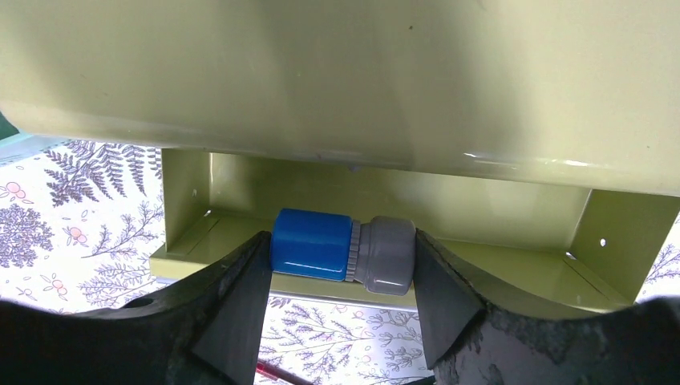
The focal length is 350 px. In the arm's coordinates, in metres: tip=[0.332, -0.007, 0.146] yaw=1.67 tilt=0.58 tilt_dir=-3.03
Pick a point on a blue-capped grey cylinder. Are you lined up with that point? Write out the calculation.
Blue-capped grey cylinder: at (321, 245)
Going straight down, the gripper lands at: (341, 239)
Offset right in the picture ≈ -0.008 m
Offset up in the picture ≈ 0.004 m
Picture right, in the arm's axes = (cos(yaw), sin(yaw)) = (cos(1.67), sin(1.67)) = (-0.099, 0.995)
Picture up, in the arm's axes = (-sin(yaw), cos(yaw)) = (-0.995, -0.099)
Move = offset right × picture right + offset up × picture up = -0.008 × (-0.099, 0.995) + 0.004 × (-0.995, -0.099) = (-0.003, -0.008) m
New position = tip + move = (0.332, -0.007) + (-0.003, -0.008) = (0.329, -0.015) m
Distance to move = √((-0.003)² + (-0.008)²) = 0.009 m
Lined up (within 0.02 m)? 0.009 < 0.02, so yes
